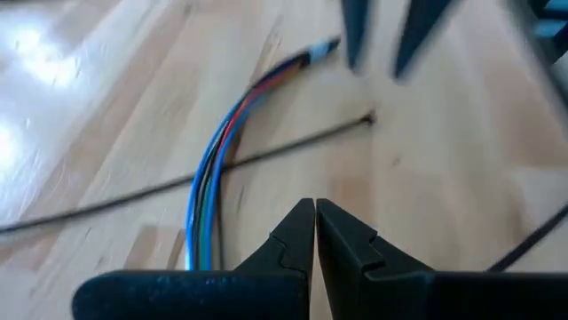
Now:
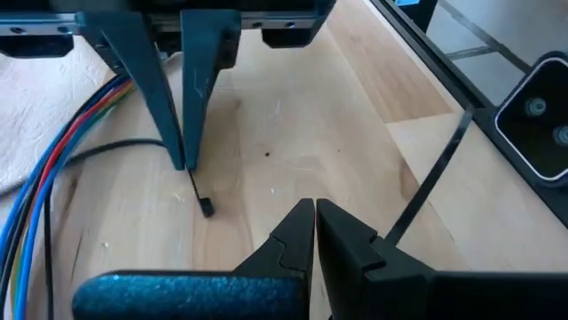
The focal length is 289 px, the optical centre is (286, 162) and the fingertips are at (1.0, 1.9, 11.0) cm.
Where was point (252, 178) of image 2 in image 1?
[379, 179]
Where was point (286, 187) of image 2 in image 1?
[407, 197]
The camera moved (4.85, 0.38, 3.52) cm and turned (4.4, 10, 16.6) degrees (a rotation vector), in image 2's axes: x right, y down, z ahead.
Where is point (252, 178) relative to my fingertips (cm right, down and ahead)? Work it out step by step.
In image 1: (379, 179)
Lens distortion: small
Corrected for the turn = (379, 179) rotated by (-4.4, -10, -16.6) degrees = (331, 181)
Shift in x = 331 - 252 = 79 px
Pixels from centre = 331 - 286 = 45 px
Depth = (focal length * move right - pixels from centre * move ahead) / shift = (289 * 4.85 - 45 * 3.52) / 79 = (1401.65 - 158.4) / 79 = 1243.25 / 79 = 15.7 cm
Right of the camera = (x - centre x) * depth / focal length = (252 - 286) * 15.7 / 289 = -1.8 cm
Down from the camera = (y - centre y) * depth / focal length = (178 - 162) * 15.7 / 289 = 0.9 cm
From the fingertips = (right, down, depth) - fingertips = (-1.8, 0.9, 15.7) - (1.0, 1.9, 11.0) = (-2.8, -1.0, 4.7) cm
Between the fingers? no
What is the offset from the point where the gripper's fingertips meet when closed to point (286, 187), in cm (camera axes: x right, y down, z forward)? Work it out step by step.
In image 1: (407, 197)
Lens distortion: small
Corrected for the turn = (407, 197) rotated by (-4.4, -10, -16.6) degrees = (360, 189)
Shift in x = 360 - 286 = 74 px
Pixels from centre = 360 - 286 = 74 px
Depth = (focal length * move right - pixels from centre * move ahead) / shift = (289 * 4.85 - 74 * 3.52) / 74 = (1401.65 - 260.48) / 74 = 1141.17 / 74 = 15.4 cm
Right of the camera = (x - centre x) * depth / focal length = (286 - 286) * 15.4 / 289 = 0.0 cm
Down from the camera = (y - centre y) * depth / focal length = (187 - 162) * 15.4 / 289 = 1.3 cm
From the fingertips = (right, down, depth) - fingertips = (0.0, 1.3, 15.4) - (1.0, 1.9, 11.0) = (-1.0, -0.6, 4.4) cm
Between the fingers? no
